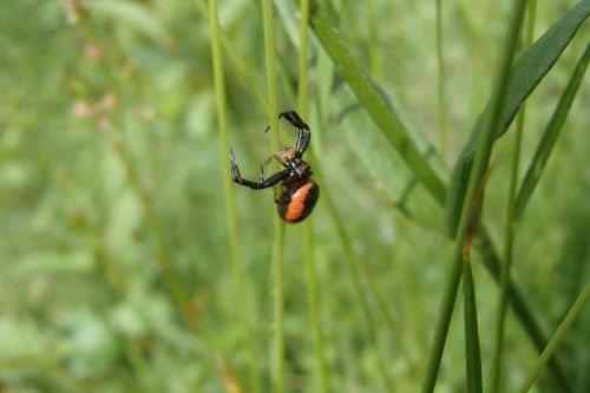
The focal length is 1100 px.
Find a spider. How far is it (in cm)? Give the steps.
Position in the image: (289, 176)
Endpoints: (284, 112), (289, 222)
Apparent span = sqrt((289 - 284)^2 + (222 - 112)^2) = 110 px
Actual span ≈ 1.1 cm
Distance from the camera = focal length * actual span / apparent span = 1100 * 1.1 / 110 = 11.0 cm
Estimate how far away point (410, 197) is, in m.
0.10
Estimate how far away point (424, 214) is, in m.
0.10
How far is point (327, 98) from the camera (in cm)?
9.8
